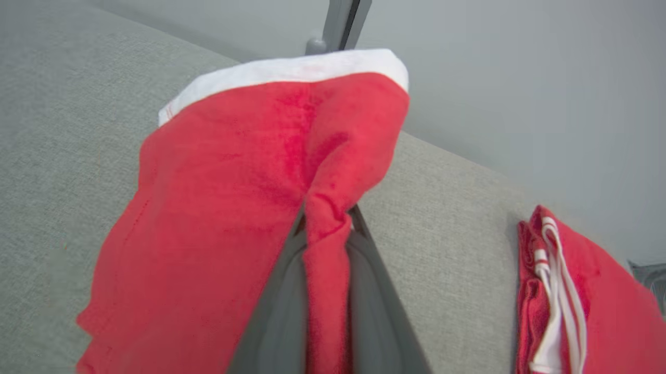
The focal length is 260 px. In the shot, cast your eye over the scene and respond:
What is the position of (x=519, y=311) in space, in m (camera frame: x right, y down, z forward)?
(0.150, 0.105, 0.200)

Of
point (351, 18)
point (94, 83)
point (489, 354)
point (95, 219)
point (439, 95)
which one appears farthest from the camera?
point (439, 95)

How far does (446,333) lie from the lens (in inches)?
7.08

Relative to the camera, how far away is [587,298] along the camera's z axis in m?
0.198

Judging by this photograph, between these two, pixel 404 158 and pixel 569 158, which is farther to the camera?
pixel 569 158

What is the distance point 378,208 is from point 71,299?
20.4 centimetres

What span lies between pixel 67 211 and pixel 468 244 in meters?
0.294

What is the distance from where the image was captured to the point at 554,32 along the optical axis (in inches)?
13.91

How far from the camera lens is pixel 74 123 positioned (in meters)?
0.182

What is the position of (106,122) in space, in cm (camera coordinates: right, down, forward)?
(-17.2, -4.6, 18.9)

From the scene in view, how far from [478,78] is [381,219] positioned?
38.6cm

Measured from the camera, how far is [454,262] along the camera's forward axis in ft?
0.681

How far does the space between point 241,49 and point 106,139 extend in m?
0.444

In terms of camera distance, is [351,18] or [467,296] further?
[351,18]

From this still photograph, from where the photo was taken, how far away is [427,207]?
22.8 cm

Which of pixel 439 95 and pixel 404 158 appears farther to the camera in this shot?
pixel 439 95

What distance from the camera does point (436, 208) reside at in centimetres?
23.0

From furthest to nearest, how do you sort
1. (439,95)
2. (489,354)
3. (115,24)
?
(439,95), (115,24), (489,354)

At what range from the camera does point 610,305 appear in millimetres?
203

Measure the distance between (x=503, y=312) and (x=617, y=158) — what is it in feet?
1.727

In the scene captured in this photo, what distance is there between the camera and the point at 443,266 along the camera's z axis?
0.203 metres

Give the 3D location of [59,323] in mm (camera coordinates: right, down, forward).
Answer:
(-148, 77, 128)

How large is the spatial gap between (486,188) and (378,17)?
0.329 metres
